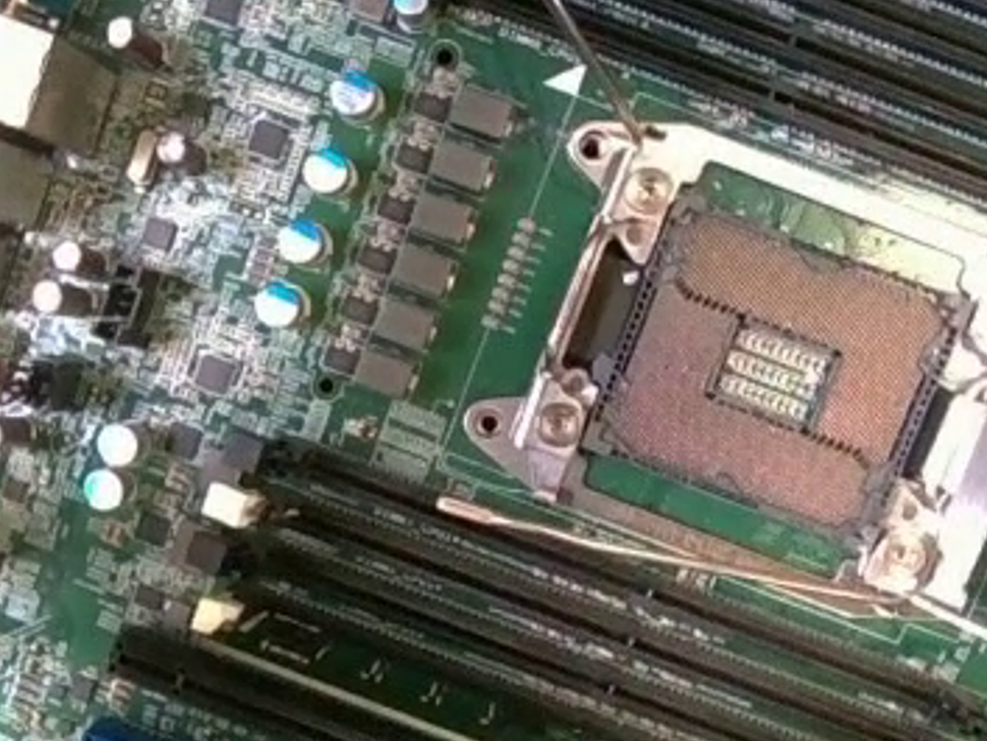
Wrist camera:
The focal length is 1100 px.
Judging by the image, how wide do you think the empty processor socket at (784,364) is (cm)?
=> Approximately 5.9 cm
